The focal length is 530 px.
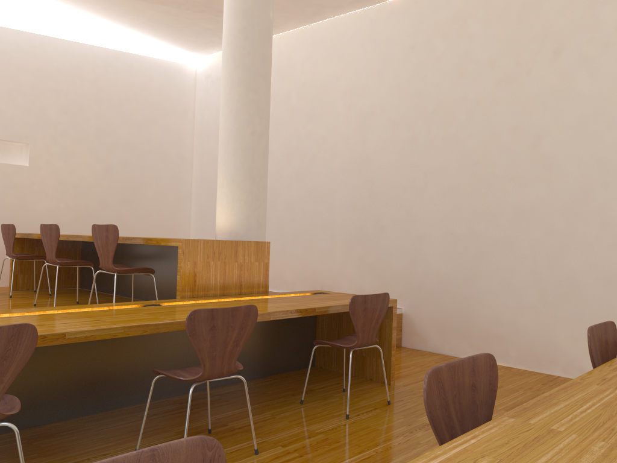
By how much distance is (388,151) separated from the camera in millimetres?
5414

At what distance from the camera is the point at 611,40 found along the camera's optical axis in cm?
405

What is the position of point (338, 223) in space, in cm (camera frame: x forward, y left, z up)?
(583, -33, 9)

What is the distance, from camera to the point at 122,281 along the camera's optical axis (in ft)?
17.8

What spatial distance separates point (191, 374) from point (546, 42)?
12.6ft

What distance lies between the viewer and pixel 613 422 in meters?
1.22

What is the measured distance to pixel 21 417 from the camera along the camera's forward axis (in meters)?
2.68

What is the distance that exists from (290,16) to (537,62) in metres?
2.85

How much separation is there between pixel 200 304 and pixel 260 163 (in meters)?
1.66

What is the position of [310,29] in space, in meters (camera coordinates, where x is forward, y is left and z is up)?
(6.24, -0.02, 2.35)

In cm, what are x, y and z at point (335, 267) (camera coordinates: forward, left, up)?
(585, -29, -40)

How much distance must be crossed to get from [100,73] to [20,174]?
1645 millimetres

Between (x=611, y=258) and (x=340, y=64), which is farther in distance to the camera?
(x=340, y=64)

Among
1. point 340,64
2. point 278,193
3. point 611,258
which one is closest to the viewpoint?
point 611,258

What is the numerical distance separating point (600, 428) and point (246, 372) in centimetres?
284

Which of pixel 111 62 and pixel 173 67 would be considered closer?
pixel 111 62

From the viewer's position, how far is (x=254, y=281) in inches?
152

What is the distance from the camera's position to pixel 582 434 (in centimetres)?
113

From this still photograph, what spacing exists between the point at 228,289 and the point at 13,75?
13.9 feet

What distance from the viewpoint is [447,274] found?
492 cm

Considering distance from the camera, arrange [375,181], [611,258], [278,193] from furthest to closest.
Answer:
1. [278,193]
2. [375,181]
3. [611,258]

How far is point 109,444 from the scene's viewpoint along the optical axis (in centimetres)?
253

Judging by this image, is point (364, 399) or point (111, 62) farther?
point (111, 62)
